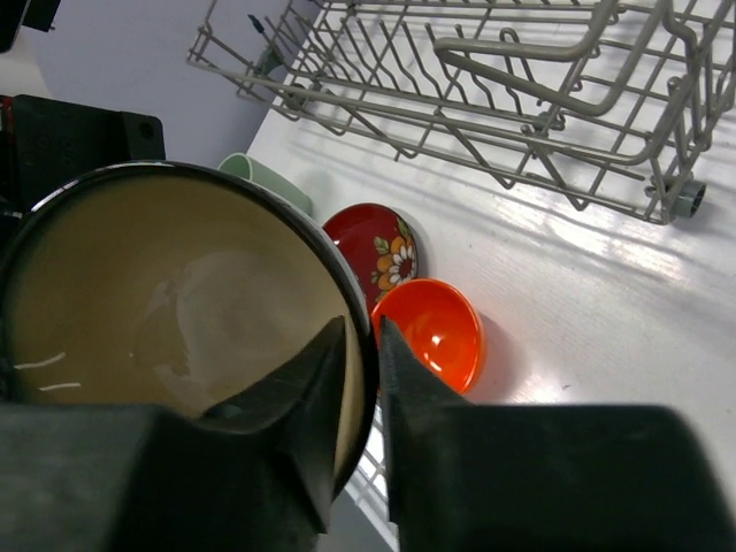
**Question:** What advance is still needed to bring the fingertips level with the red floral-patterned bowl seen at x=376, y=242 (mm)? Tell me briefly.
**Answer:** Close to 257 mm.

**Question:** How far do the fingertips need to slide left or right to match up with the red floral-patterned bowl (mm)? Tell me briefly.
**Answer:** From here, 3 mm to the right.

